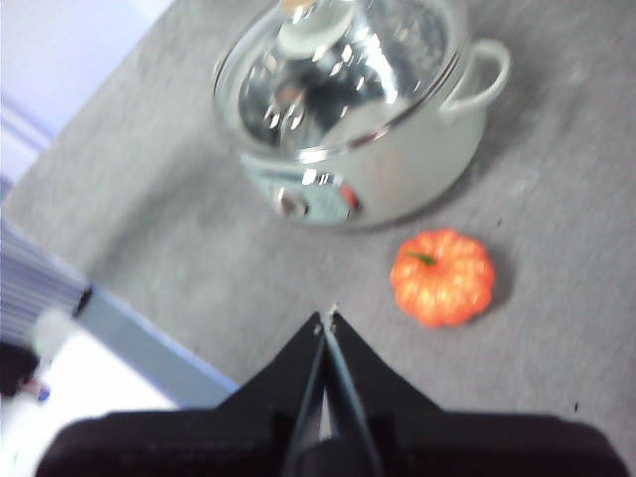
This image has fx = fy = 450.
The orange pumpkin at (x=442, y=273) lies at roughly 35.5 cm from the camera.
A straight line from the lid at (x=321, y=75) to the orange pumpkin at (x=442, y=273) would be 28.2 cm long.
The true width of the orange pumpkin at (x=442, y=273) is 8.1 cm.
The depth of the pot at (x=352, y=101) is 53.8 cm.
